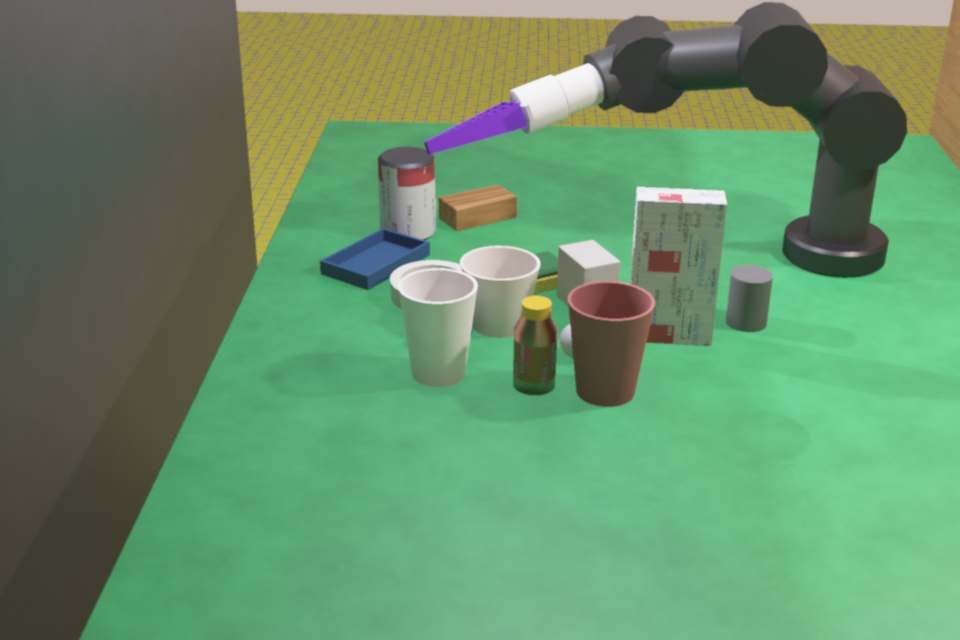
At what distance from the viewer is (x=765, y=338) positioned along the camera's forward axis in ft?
4.69

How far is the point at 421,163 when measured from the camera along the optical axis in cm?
160.6

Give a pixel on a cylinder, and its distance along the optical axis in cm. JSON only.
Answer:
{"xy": [749, 298], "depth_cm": 142.1}

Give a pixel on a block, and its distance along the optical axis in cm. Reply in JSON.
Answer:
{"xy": [477, 207], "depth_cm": 168.7}

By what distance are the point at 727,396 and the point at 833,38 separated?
15.389ft

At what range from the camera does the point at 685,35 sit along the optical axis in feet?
5.08

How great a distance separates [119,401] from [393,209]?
0.42 meters

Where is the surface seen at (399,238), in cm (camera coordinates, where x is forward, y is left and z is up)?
(163.3, 10.4, 10.6)

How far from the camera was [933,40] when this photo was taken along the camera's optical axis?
18.371ft

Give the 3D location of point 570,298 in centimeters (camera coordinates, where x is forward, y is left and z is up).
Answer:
(127.5, -9.2, 2.2)

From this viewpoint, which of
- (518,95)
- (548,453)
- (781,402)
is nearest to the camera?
(548,453)

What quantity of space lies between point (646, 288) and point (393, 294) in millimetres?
305

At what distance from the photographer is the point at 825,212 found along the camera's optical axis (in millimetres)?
1566

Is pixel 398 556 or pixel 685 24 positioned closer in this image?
pixel 398 556

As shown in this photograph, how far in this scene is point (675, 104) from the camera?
4.76 meters

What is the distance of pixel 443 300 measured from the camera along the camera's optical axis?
134.9 cm

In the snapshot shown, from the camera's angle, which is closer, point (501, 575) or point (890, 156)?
point (501, 575)

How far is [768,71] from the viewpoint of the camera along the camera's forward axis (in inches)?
57.40

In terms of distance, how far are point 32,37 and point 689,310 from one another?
73.4cm
